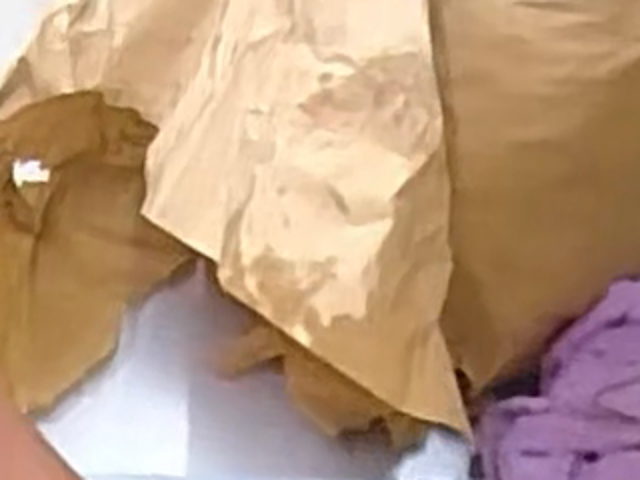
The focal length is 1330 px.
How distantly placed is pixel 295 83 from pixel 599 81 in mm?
109

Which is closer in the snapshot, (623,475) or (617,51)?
(617,51)

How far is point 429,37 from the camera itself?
1.587 ft

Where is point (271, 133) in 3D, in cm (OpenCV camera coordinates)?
(-1.9, -4.0, 50.1)

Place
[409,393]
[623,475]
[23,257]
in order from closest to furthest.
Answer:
[409,393], [623,475], [23,257]

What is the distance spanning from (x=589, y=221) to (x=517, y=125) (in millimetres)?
48

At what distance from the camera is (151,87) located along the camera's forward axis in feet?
1.908

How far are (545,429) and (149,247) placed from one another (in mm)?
189

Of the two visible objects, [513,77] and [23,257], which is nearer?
[513,77]

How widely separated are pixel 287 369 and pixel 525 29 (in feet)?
0.580

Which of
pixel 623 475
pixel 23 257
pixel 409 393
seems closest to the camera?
pixel 409 393

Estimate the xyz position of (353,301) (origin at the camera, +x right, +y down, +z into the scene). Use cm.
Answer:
(1.1, 2.1, 47.0)

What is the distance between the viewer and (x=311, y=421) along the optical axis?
0.584 meters

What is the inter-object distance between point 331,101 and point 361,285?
0.069 meters

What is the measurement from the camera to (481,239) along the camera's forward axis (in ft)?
1.672

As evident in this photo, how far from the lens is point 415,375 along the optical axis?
0.476m

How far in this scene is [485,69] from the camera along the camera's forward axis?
49.7 centimetres

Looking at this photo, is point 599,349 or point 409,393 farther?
point 599,349

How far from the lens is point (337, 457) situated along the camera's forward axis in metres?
0.581

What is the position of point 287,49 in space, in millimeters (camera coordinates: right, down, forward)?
(-13, -74, 515)

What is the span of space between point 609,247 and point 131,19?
8.55 inches

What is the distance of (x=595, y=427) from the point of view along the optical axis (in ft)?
1.770

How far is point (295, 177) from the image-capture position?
1.589 ft
